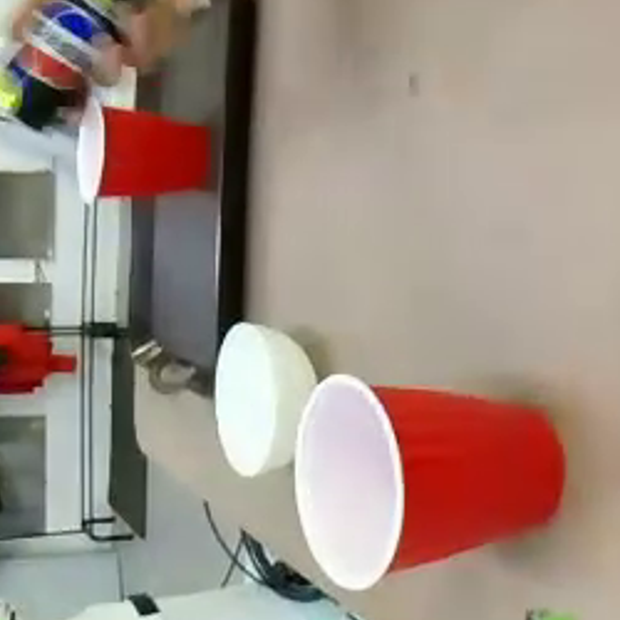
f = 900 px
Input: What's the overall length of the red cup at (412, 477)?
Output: 12.8 cm
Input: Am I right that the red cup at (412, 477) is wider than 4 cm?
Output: yes
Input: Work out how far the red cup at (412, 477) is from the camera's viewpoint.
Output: 36.5 cm
